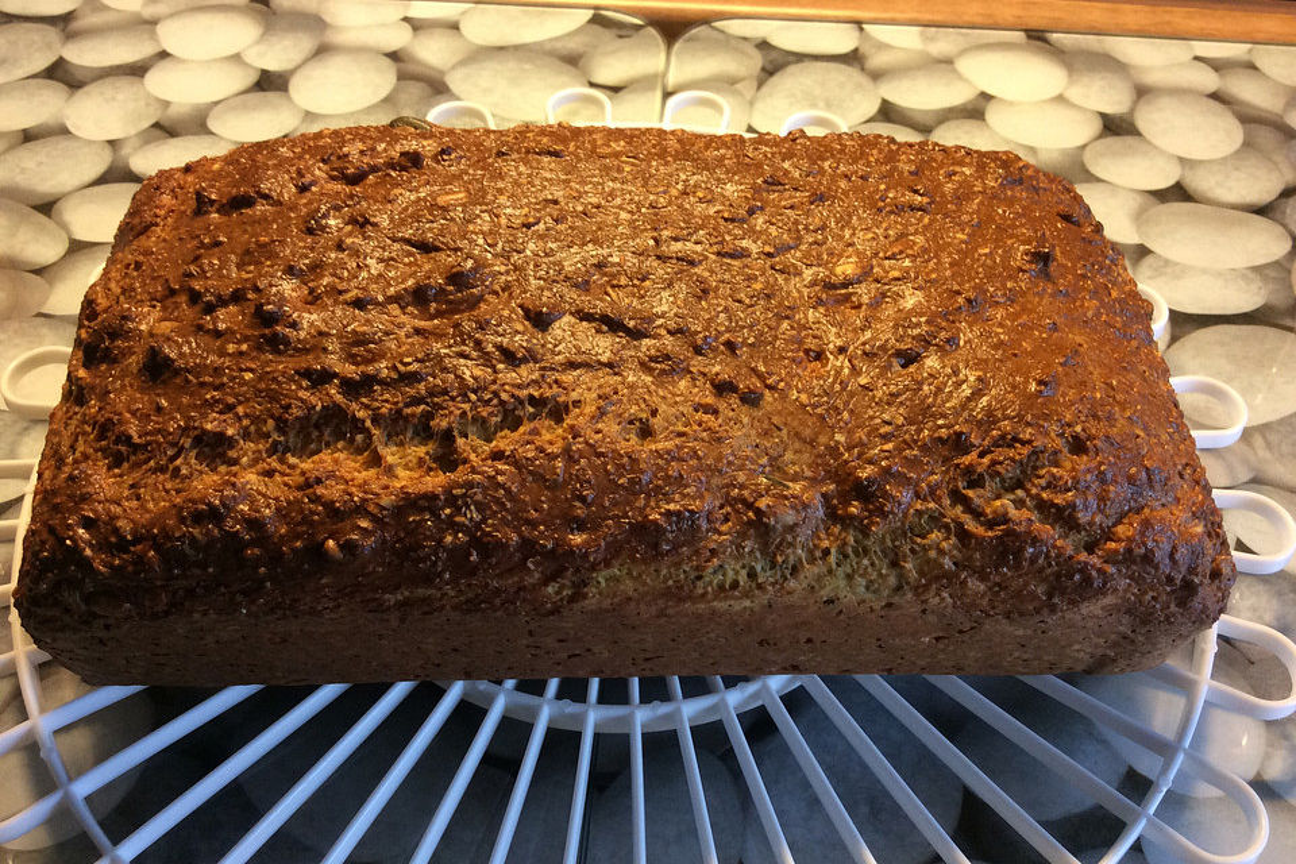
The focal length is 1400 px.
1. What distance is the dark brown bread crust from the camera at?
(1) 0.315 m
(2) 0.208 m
(1)
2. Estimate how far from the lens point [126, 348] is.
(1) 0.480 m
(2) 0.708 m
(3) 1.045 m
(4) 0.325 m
(4)
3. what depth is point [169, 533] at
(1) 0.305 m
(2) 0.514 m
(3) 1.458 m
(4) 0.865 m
(1)
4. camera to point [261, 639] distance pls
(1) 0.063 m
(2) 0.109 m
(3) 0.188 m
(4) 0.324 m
(4)
